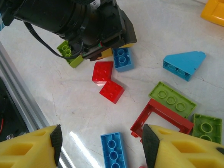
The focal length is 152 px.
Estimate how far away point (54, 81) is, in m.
0.342
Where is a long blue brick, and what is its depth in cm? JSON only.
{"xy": [113, 150], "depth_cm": 22.9}
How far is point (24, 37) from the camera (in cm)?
44.0
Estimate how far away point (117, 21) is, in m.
0.199
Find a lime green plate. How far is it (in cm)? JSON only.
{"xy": [172, 99], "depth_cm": 23.8}
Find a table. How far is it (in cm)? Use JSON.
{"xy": [178, 25], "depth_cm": 29.0}
